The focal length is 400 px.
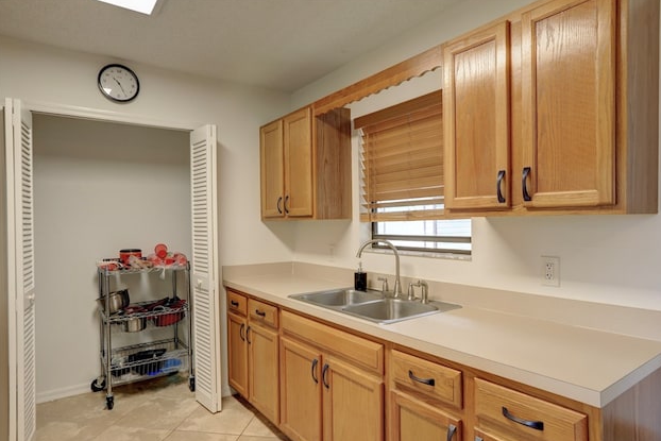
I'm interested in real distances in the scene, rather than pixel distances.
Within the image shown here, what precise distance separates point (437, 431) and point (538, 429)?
0.40 metres

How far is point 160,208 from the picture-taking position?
137 inches

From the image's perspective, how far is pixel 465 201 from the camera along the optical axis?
1.66m

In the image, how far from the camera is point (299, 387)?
7.19 feet

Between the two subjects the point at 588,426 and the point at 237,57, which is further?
the point at 237,57

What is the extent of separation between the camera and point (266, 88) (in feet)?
11.1

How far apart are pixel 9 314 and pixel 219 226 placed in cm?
137

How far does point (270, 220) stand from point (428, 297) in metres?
1.52

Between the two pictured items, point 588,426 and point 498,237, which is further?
point 498,237

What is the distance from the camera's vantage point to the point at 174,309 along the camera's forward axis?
3.20 meters

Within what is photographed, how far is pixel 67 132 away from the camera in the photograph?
10.2ft

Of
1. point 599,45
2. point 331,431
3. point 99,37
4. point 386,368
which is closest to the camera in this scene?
point 599,45

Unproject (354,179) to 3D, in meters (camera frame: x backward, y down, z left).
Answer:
(-2.80, -0.29, -0.17)

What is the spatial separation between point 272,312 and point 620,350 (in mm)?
1707

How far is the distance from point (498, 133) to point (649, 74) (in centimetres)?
49

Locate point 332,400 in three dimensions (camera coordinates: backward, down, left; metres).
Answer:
(-1.95, 0.87, -0.01)

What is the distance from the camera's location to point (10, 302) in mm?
2107

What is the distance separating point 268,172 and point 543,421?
2495 millimetres

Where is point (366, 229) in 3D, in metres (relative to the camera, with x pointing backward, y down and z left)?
(-2.79, 0.06, -0.25)

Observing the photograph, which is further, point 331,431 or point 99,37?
point 99,37

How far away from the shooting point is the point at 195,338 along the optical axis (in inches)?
120

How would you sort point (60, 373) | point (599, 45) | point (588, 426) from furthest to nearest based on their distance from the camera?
point (60, 373), point (599, 45), point (588, 426)

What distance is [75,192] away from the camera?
10.3 feet
